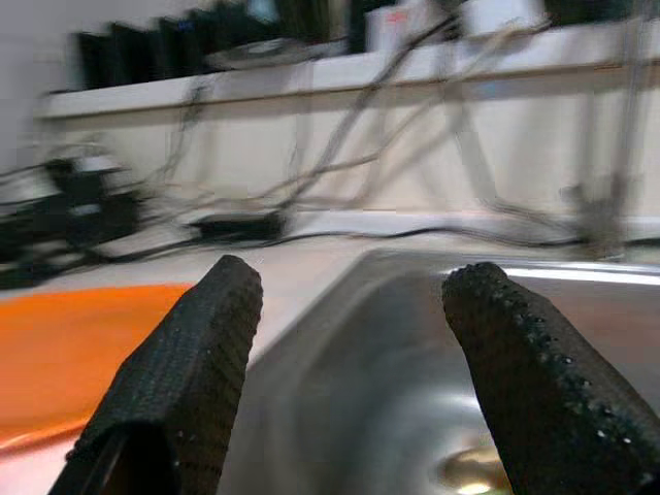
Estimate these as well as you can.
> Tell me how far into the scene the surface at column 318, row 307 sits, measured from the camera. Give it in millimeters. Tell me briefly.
The distance between the lens and the surface at column 318, row 307 is 379 millimeters.
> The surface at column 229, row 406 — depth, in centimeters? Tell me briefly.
In this image, the depth of the surface at column 229, row 406 is roughly 7.5 centimeters.
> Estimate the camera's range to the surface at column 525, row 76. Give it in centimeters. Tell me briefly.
The surface at column 525, row 76 is at a depth of 47.9 centimeters.
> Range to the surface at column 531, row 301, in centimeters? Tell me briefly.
In camera coordinates, the surface at column 531, row 301 has a depth of 7.7 centimeters.
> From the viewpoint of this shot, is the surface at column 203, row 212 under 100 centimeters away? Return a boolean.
True
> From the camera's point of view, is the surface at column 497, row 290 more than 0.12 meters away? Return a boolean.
False
